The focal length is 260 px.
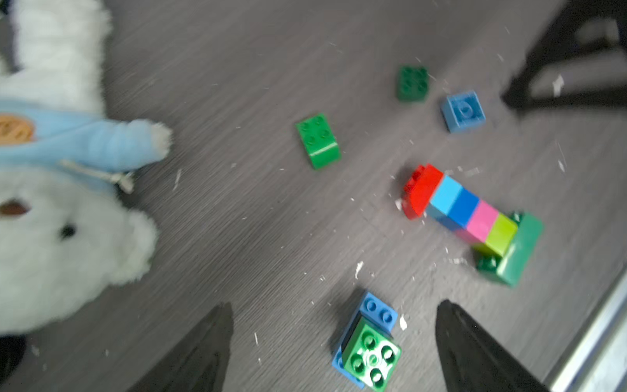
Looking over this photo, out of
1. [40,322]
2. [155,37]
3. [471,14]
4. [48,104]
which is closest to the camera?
[40,322]

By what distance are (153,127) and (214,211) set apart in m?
0.098

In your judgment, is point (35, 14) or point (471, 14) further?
point (471, 14)

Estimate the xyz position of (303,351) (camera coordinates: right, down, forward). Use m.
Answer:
(-0.008, 0.132, 0.253)

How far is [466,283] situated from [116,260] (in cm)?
32.3

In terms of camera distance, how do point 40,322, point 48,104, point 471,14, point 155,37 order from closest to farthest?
point 40,322, point 48,104, point 471,14, point 155,37

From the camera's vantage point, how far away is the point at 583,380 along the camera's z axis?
0.753ft

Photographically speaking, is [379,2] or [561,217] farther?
[379,2]

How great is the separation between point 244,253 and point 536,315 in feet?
0.936

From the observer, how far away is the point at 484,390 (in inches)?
2.49

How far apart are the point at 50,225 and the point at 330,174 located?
22.6 centimetres

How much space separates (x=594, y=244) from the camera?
24.8cm

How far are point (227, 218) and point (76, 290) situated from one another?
0.122 metres

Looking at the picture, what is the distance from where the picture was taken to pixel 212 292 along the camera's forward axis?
26.9 centimetres

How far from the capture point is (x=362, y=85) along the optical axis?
0.298 m

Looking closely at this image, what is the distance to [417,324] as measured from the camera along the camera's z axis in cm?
24.9

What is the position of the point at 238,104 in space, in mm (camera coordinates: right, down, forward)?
(-87, -101, 305)

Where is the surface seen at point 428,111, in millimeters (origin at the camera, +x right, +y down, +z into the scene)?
(133, -91, 286)

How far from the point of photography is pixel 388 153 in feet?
0.920

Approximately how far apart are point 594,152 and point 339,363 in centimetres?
33.8

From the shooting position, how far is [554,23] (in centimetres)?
10.7

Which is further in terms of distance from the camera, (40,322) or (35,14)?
(35,14)

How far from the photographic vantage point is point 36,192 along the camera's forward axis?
20.1 cm
